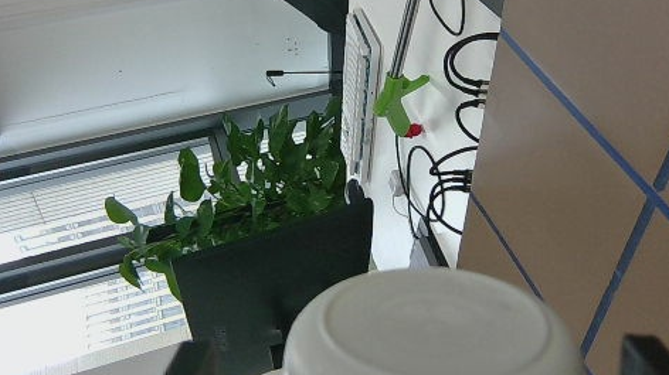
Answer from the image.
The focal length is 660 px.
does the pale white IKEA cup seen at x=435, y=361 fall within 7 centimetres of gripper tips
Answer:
Yep
